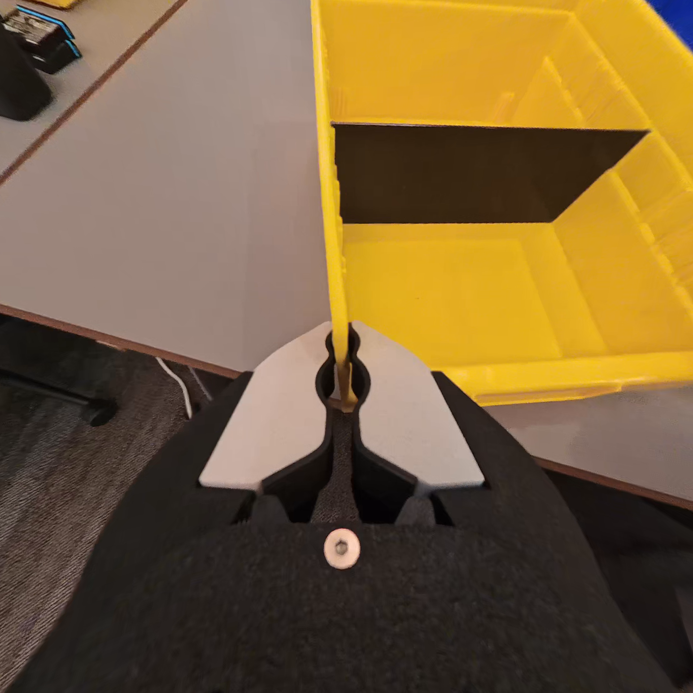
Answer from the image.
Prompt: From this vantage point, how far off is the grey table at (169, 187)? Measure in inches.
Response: About 9.3 inches.

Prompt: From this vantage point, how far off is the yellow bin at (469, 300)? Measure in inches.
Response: About 8.5 inches.

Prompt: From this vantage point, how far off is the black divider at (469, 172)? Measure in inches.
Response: About 7.6 inches.

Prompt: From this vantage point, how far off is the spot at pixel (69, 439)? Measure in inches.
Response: About 30.4 inches.

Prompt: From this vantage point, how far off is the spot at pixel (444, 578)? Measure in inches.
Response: About 1.8 inches.

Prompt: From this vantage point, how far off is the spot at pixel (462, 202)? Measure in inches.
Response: About 8.5 inches.

